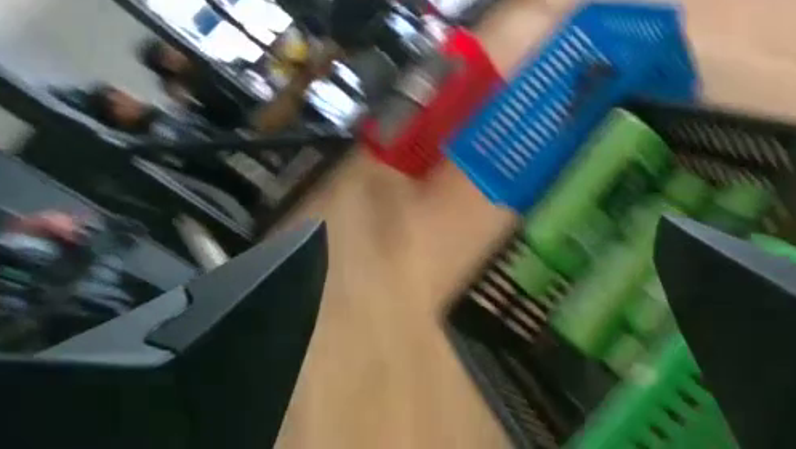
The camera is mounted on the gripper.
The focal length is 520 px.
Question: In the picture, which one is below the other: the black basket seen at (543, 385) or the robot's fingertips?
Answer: the black basket seen at (543, 385)

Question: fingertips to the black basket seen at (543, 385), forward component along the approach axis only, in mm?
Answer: 99 millimetres

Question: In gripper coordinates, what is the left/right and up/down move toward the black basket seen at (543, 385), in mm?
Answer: right 30 millimetres / down 131 millimetres

